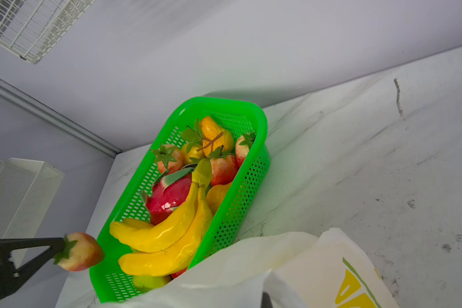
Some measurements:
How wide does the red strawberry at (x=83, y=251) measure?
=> 5.7 centimetres
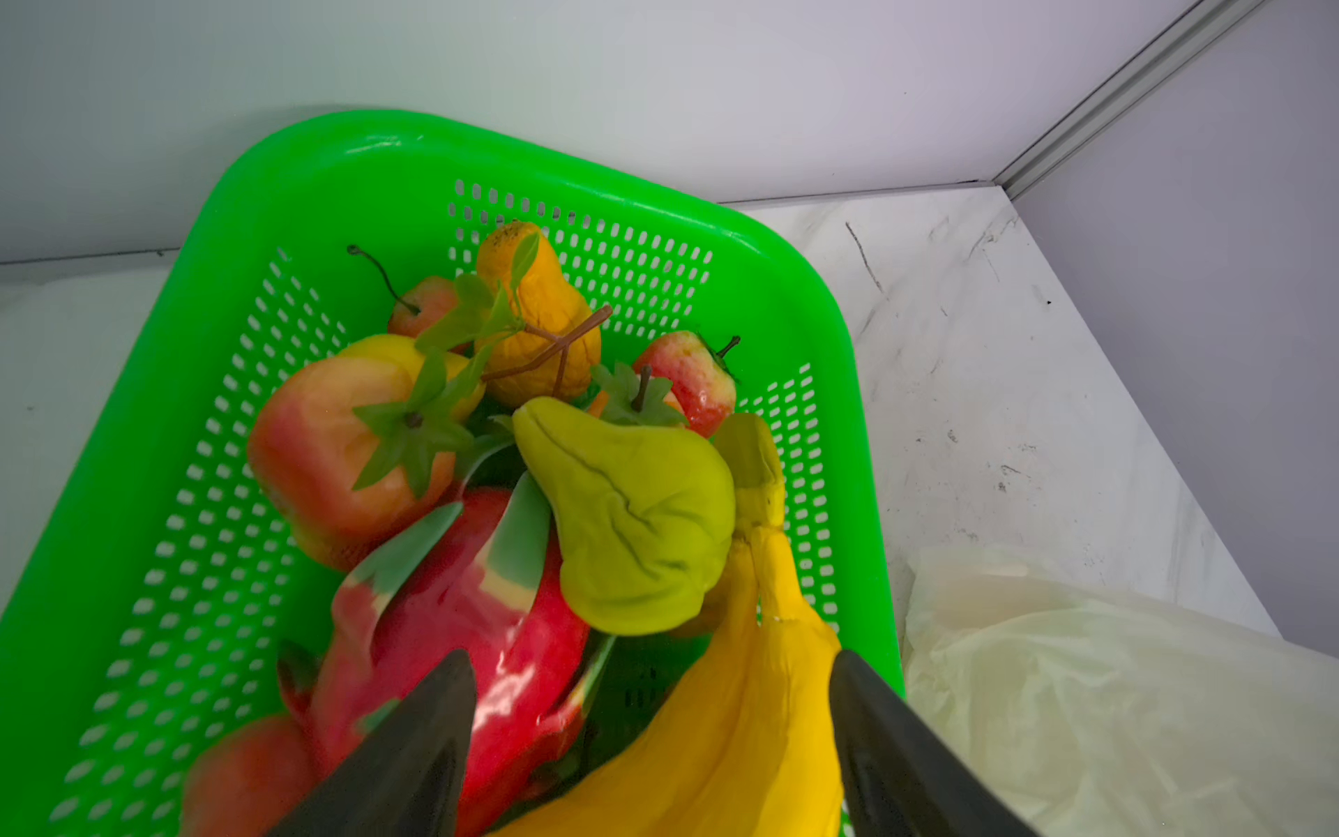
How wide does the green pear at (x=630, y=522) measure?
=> 5.9 centimetres
